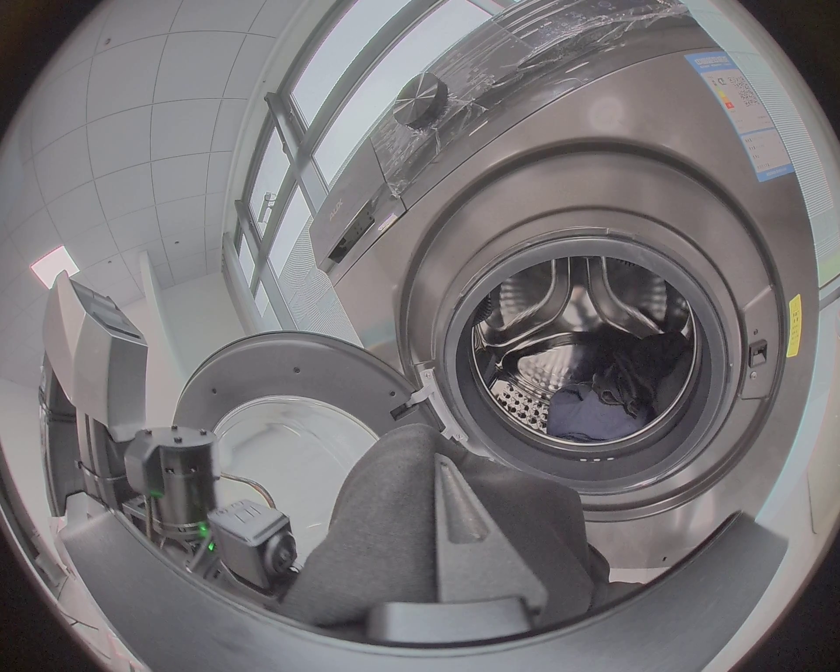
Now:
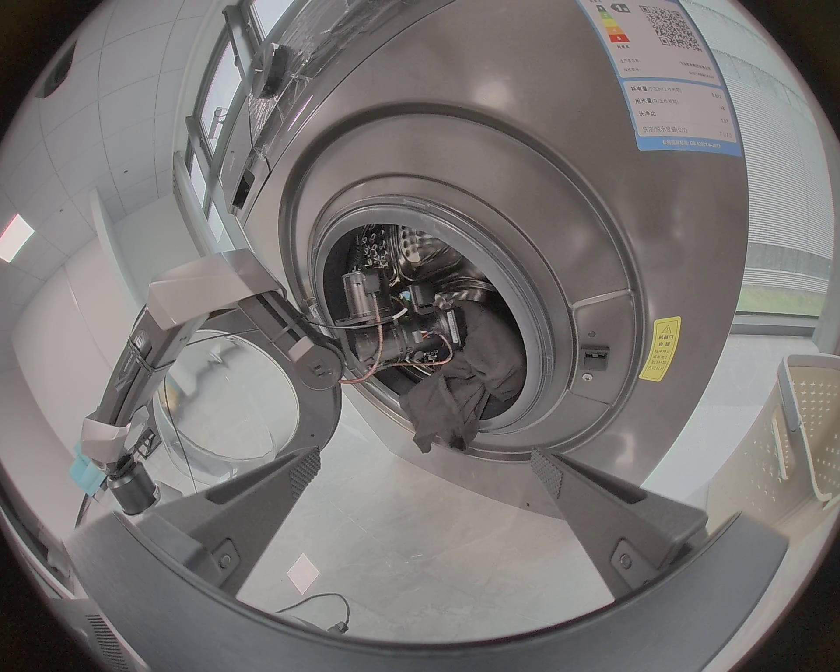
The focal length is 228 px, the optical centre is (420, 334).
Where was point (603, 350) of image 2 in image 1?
[762, 344]
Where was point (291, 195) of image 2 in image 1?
[428, 239]
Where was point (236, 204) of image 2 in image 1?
[334, 257]
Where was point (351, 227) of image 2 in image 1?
[529, 263]
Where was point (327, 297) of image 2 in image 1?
[458, 357]
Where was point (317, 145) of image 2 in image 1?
[492, 176]
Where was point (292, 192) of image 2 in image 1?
[431, 236]
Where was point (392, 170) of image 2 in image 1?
[588, 203]
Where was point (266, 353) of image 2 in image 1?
[369, 429]
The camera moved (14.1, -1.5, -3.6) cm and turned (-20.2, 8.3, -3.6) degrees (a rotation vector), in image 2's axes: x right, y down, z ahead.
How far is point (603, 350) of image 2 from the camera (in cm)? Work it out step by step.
Same point in image 1: (762, 344)
Lens distortion: too large to triangulate
Depth by eye ≈ 13.8 cm
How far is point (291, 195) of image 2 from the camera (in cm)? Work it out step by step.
Same point in image 1: (428, 239)
Lens distortion: too large to triangulate
Depth by eye ≈ 21.4 cm
